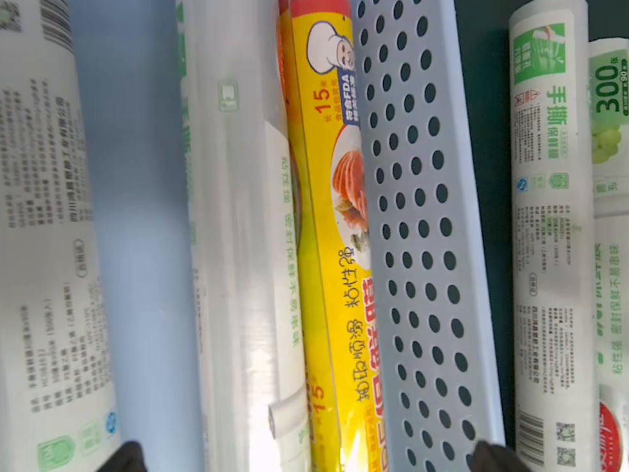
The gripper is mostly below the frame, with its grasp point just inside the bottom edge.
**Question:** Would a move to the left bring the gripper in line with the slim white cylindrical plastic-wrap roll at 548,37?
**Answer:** no

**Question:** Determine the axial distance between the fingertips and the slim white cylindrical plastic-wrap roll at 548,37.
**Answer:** 23.8 cm

